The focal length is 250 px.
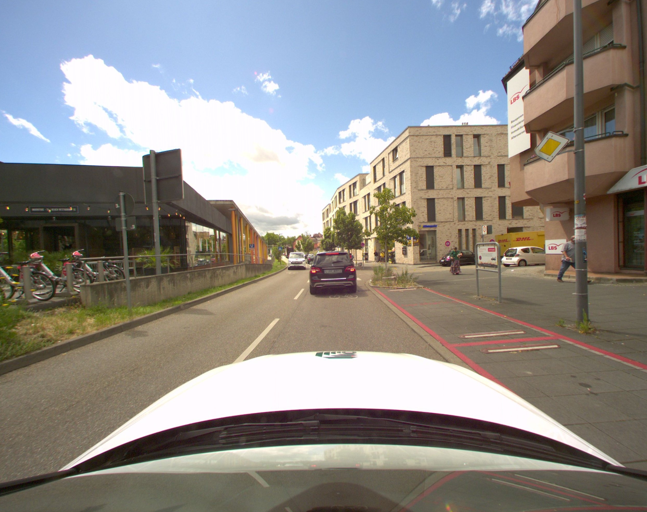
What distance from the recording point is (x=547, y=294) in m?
6.83

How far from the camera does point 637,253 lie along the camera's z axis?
27.4 ft

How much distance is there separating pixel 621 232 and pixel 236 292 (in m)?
14.7

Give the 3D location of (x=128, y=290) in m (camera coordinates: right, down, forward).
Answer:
(-5.54, 0.96, 7.38)

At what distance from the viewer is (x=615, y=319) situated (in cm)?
441

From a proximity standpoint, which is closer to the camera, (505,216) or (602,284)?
(602,284)

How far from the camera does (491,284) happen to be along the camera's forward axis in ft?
30.6

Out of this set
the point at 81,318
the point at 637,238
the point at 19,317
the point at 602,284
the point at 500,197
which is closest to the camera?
the point at 19,317

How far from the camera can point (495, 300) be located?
6728mm

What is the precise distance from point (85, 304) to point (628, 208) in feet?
55.8

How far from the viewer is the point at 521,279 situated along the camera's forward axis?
9.96 m

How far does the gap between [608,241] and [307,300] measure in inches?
434

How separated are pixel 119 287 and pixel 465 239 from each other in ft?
93.0

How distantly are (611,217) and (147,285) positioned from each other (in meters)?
16.0

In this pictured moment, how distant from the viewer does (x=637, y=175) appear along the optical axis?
736 cm

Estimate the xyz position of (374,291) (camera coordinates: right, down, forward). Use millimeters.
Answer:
(2038, 1404, 9937)

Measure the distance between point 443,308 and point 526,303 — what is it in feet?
6.80

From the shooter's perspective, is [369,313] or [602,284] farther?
[602,284]

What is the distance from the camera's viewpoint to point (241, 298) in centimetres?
934

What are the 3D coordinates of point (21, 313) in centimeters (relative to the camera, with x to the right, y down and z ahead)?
(-475, 89, 413)

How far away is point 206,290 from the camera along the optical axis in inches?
421

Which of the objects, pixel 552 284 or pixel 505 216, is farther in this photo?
pixel 505 216

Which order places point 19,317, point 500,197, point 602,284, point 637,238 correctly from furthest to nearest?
point 500,197 → point 637,238 → point 602,284 → point 19,317
